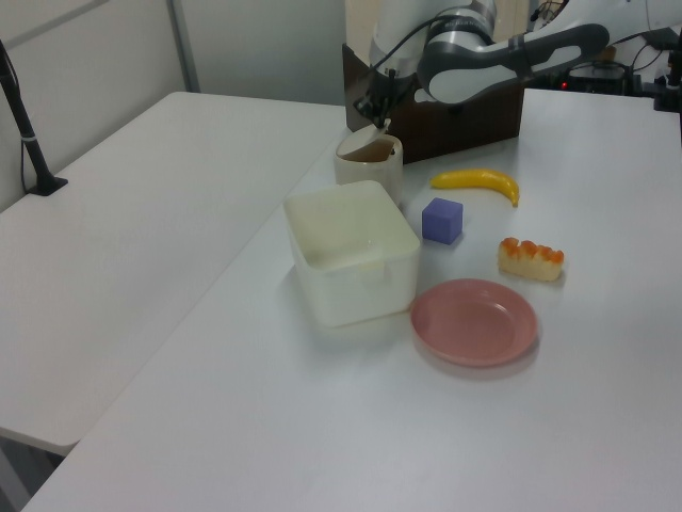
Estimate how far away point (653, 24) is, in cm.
84.3
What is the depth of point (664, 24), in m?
0.842
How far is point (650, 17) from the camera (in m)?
0.834
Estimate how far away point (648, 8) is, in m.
0.824
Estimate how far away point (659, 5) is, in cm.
81.8
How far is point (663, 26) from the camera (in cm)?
84.8
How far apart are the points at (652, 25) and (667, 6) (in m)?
0.033
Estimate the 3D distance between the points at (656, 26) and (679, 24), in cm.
2.8
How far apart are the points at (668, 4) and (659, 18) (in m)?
0.022
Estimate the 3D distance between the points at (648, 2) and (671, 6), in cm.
2.8
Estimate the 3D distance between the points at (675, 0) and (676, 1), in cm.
0.2
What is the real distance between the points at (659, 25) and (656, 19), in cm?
1.3
